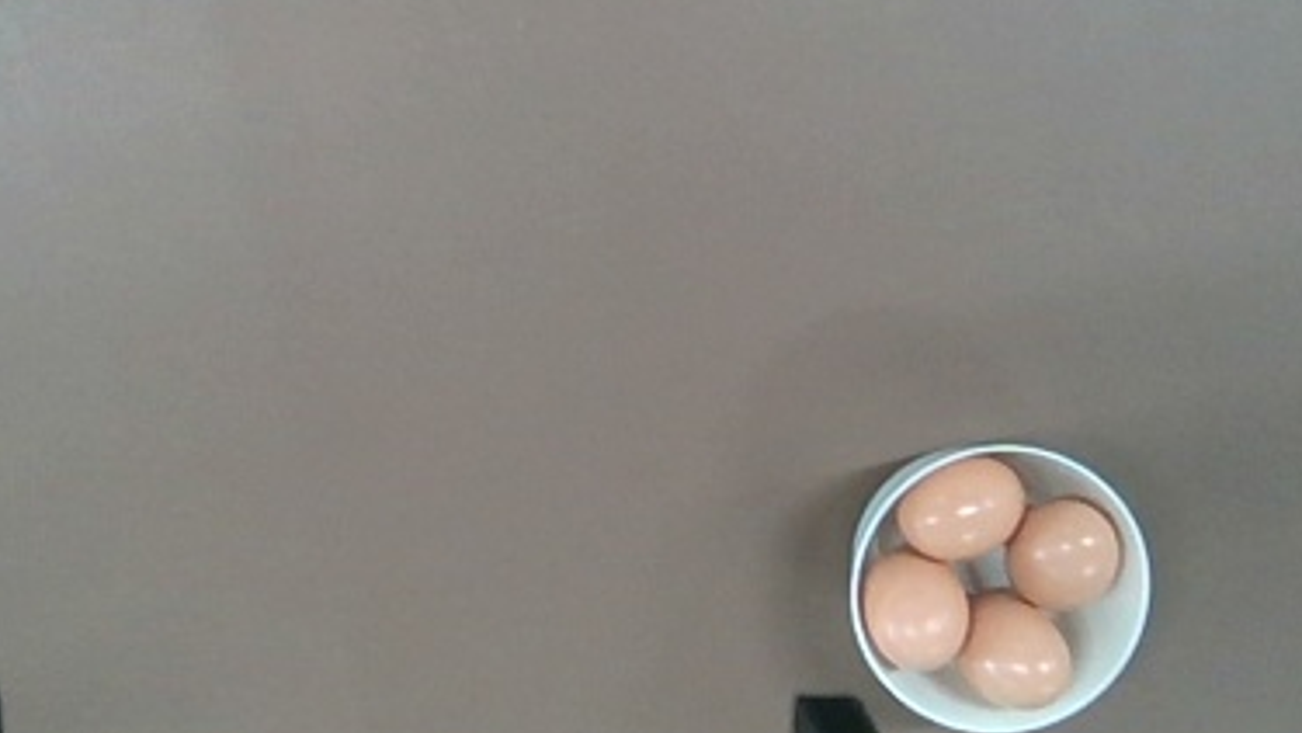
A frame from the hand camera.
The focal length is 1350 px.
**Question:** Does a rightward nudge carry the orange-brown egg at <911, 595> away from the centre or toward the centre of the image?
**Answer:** away from the centre

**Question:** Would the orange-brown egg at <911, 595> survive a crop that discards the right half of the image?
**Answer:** no

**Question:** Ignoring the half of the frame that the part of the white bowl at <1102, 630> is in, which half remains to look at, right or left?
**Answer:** left

